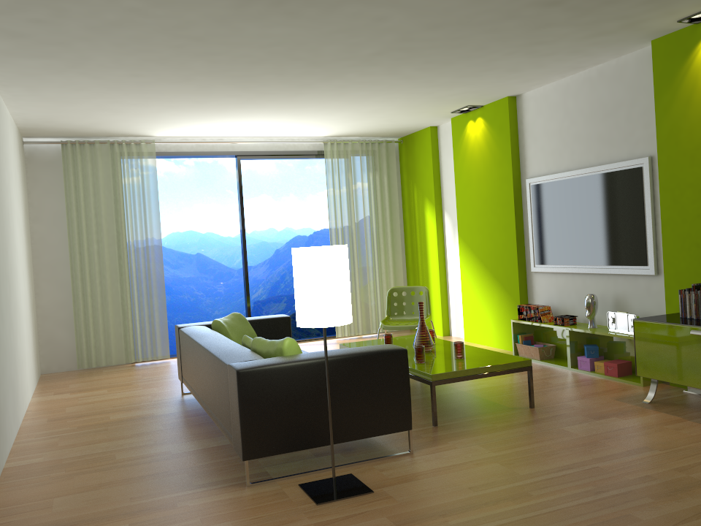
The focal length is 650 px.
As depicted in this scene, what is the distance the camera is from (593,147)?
225 inches

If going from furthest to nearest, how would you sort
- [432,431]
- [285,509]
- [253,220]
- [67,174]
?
[253,220] > [67,174] > [432,431] > [285,509]

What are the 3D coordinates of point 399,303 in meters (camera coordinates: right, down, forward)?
(0.51, 0.43, 6.81)

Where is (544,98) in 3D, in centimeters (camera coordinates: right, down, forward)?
(186, -158, 624)

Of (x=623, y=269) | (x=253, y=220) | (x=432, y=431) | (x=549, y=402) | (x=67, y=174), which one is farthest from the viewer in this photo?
(x=253, y=220)

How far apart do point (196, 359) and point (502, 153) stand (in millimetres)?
3857

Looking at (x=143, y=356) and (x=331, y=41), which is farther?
(x=143, y=356)

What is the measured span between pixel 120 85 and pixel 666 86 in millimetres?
4212

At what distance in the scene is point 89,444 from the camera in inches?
172

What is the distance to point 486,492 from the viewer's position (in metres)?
3.17

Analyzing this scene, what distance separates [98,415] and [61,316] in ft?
8.32

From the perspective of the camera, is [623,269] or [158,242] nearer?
[623,269]

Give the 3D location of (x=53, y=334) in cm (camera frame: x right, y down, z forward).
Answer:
(-335, 80, 727)

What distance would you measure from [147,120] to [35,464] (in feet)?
12.3

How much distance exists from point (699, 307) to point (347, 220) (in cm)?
479

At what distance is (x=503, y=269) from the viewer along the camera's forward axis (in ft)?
22.6

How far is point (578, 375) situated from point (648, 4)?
2973 mm

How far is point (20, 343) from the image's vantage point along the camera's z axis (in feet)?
17.6

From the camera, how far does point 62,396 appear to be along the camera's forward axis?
5.99m

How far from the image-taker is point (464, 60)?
513 centimetres

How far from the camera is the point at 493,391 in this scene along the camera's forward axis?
5.15m

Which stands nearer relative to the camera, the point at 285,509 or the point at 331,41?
the point at 285,509

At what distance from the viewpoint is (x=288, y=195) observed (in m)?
14.4
